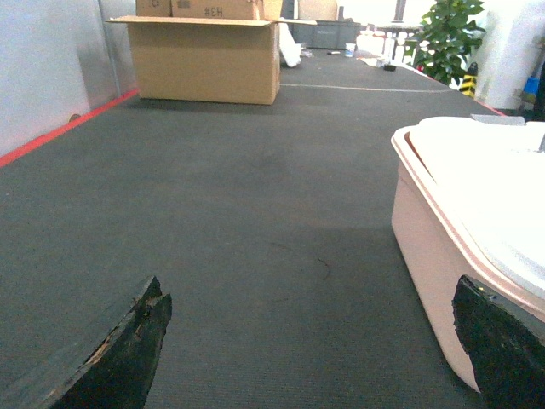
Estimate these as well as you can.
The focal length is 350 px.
The distance between the lens and point (x=40, y=319) is 353 millimetres.
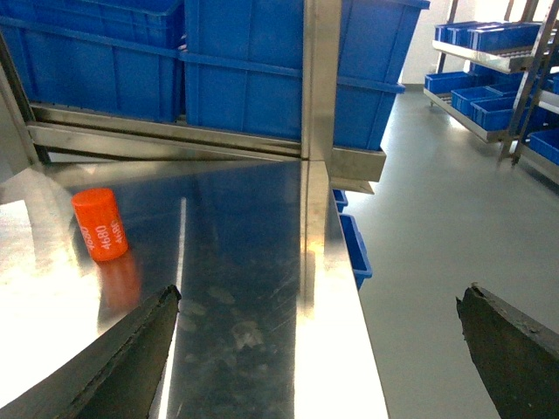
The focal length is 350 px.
The distance between the lens and point (x=119, y=401) is 76 millimetres.
